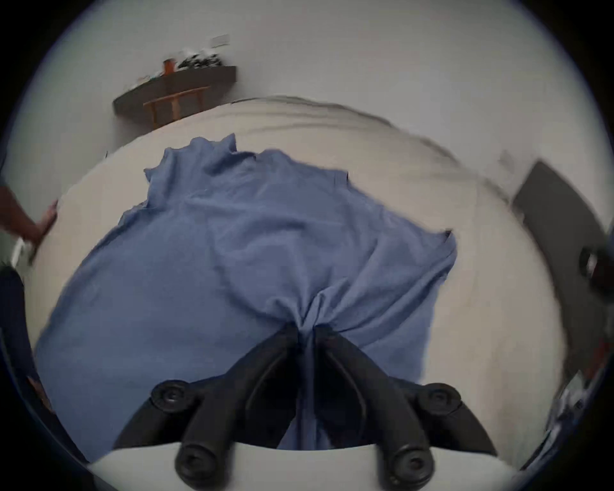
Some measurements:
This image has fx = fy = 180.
<question>Point (169, 137) — depth?
A. 348 millimetres
B. 197 millimetres</question>
<answer>A.</answer>
<question>Judging by depth only, is point (309, 169) nearer to the viewer than point (399, 136)?
A. No
B. Yes</question>
<answer>B.</answer>
<question>Point (389, 98) and point (192, 356): which is further from the camera?
A. point (192, 356)
B. point (389, 98)</question>
<answer>B.</answer>
<question>Looking at this photo, what's the depth of point (234, 202)?
A. 188 millimetres
B. 404 millimetres
C. 87 millimetres</question>
<answer>A.</answer>
<question>Estimate the distance from the camera to point (381, 229).
A. 198 millimetres
B. 51 millimetres
C. 100 millimetres</question>
<answer>A.</answer>
